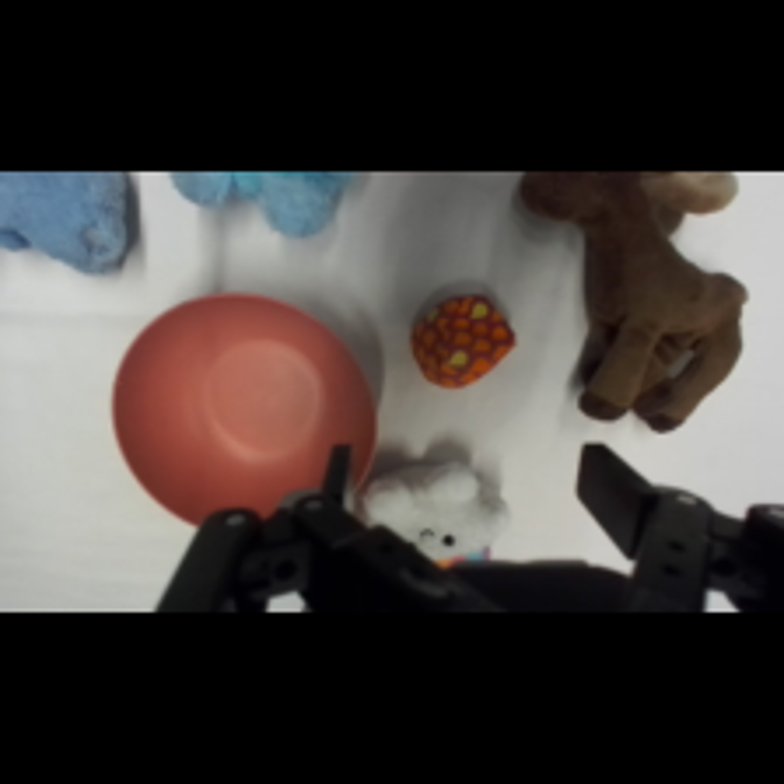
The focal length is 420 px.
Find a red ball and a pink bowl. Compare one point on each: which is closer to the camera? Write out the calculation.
Red ball: pixel (463, 337), depth: about 29.1 cm
Pink bowl: pixel (243, 407), depth: about 34.2 cm
Comparison: 29.1 < 34.2
Closer: red ball
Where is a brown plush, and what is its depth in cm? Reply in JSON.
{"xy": [649, 299], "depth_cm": 27.2}
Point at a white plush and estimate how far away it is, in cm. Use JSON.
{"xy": [428, 498], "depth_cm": 31.6}
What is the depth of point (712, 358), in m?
0.301
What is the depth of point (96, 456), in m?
0.353
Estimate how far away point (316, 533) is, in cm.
9.5
